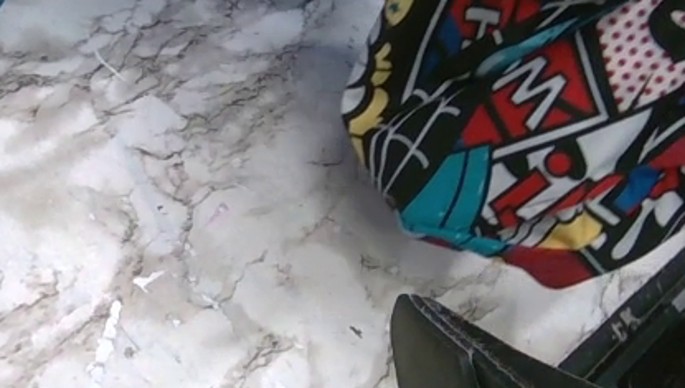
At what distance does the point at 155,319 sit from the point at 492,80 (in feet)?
0.653

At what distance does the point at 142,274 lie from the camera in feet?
1.197

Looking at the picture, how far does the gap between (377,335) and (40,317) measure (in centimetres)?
19.7

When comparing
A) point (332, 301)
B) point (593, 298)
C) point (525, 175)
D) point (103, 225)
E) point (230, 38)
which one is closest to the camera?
point (525, 175)

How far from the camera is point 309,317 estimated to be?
410 millimetres

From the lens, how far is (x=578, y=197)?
12.95 inches

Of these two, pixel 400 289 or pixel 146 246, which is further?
pixel 400 289

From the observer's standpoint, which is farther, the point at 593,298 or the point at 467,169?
the point at 593,298

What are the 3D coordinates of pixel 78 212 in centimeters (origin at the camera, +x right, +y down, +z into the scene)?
(-13.9, 0.9, 35.9)

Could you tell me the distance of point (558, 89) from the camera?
0.313m

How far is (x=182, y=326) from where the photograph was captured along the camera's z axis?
365 mm

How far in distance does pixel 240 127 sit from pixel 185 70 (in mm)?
50

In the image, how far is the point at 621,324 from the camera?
55.4 cm

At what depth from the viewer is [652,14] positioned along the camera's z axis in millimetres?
299

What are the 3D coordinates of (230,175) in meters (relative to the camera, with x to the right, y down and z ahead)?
(-0.068, -0.011, 0.421)

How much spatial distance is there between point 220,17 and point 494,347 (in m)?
0.397

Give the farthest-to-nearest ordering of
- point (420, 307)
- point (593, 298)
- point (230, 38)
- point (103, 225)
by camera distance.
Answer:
point (593, 298), point (230, 38), point (103, 225), point (420, 307)

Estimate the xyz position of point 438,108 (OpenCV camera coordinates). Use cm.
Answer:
(4.1, -3.8, 33.4)

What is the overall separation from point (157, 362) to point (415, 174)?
0.157 meters

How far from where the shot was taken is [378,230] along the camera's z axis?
1.528ft

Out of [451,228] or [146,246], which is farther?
[146,246]

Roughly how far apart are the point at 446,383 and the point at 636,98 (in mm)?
229

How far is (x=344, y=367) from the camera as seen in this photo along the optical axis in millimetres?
408
